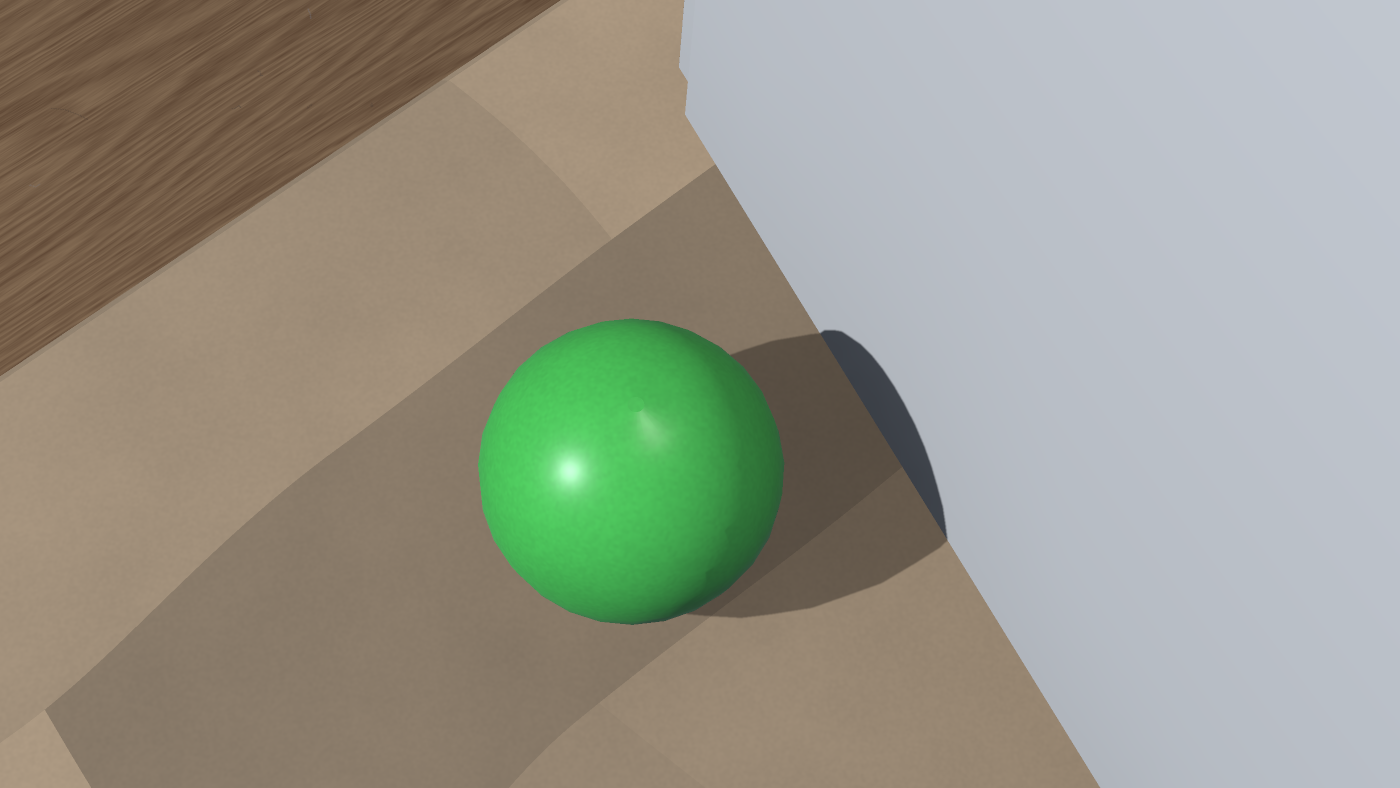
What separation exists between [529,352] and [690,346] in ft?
0.157

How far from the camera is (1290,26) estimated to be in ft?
0.581

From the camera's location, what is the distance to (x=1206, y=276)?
0.207 metres

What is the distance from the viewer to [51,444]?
308mm

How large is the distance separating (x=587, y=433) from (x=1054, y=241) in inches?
2.69

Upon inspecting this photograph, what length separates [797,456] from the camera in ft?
1.032

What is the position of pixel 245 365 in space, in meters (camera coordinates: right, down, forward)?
(-0.070, -0.004, 0.316)

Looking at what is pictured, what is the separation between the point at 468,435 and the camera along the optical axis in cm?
31.3

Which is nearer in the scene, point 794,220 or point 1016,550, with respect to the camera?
point 1016,550

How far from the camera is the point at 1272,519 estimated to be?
216 mm

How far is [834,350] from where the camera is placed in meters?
0.321

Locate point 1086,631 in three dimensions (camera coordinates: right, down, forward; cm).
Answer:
(5.2, 3.2, 27.5)

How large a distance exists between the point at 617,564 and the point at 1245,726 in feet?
0.270

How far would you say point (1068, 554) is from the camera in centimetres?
27.0

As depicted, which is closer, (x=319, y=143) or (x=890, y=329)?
(x=890, y=329)

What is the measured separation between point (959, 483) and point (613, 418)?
0.056 meters

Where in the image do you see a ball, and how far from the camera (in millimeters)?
(631, 471), 267 millimeters

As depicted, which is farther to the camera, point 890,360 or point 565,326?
point 565,326
